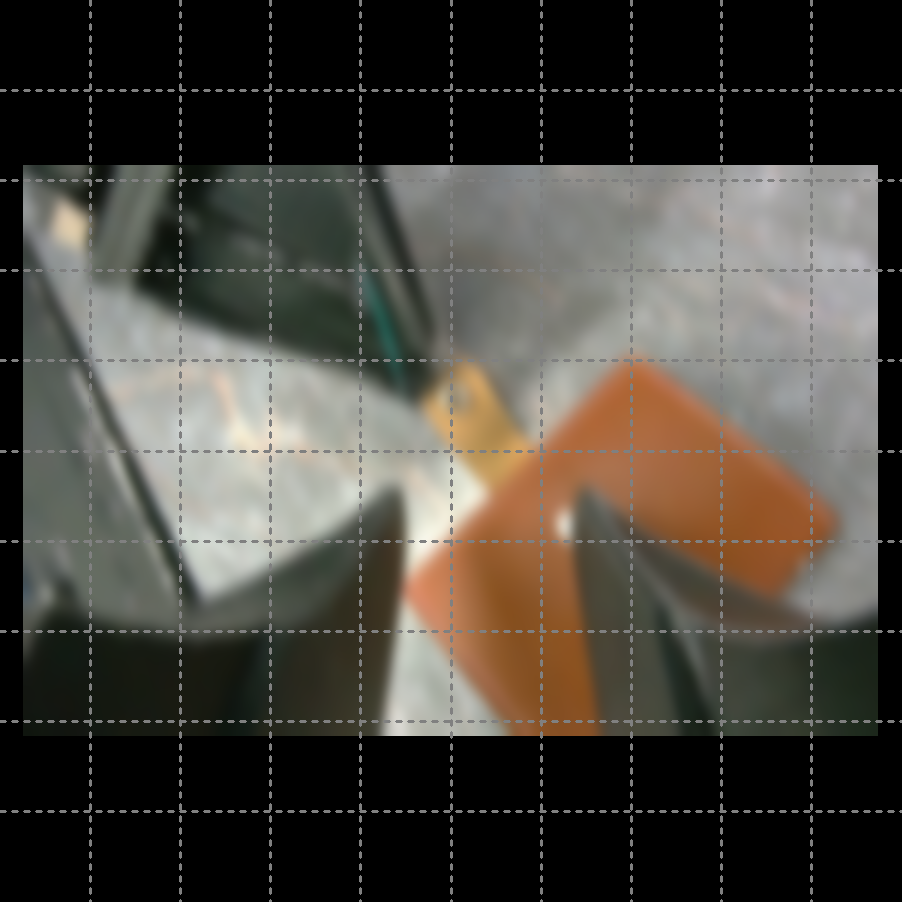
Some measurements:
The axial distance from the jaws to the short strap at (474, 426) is 3.8 centimetres.
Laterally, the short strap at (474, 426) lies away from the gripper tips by 0.5 centimetres left.
